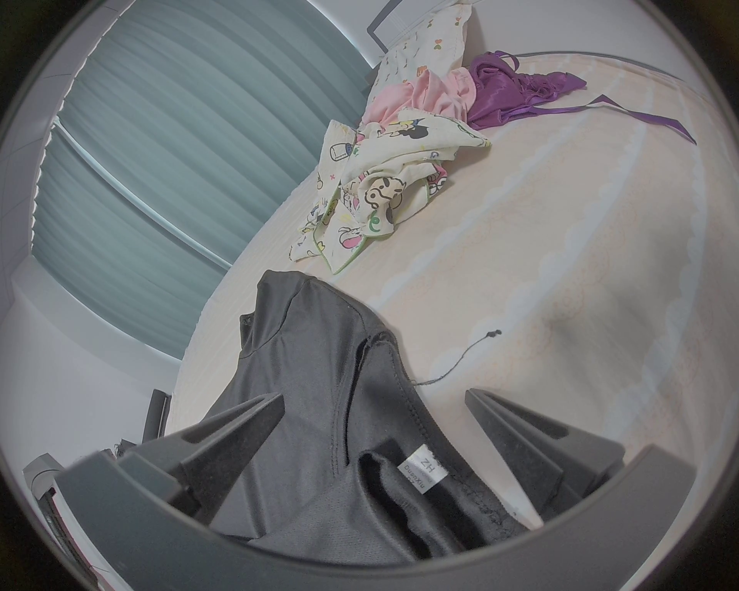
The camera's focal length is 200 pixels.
camera range to point 289,135 = 104 cm.
estimated depth of point 494,439 = 6 cm.
point 494,439 to point 433,272 straight line = 11 cm.
point 433,272 depth (from camera) = 14 cm.
nearer item, point 193,284 vs point 430,167 = Point 430,167.
point 225,314 observed depth = 54 cm.
3D distance between point 289,135 and point 430,167 = 140 cm.
